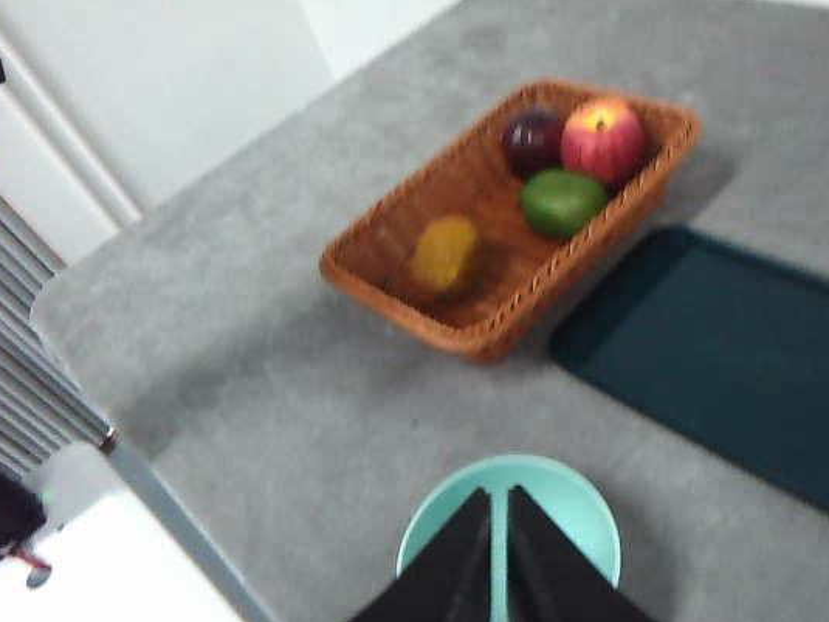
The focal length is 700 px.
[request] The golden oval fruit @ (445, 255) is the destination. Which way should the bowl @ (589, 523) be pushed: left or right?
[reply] left
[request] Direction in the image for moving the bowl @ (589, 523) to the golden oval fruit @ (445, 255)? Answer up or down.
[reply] up
